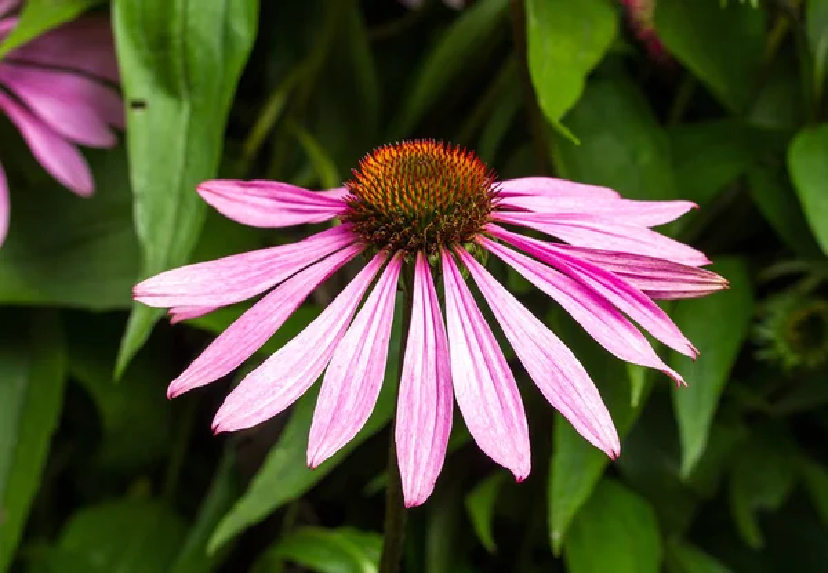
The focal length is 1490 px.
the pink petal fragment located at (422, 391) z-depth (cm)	23
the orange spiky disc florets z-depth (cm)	27
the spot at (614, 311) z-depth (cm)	25
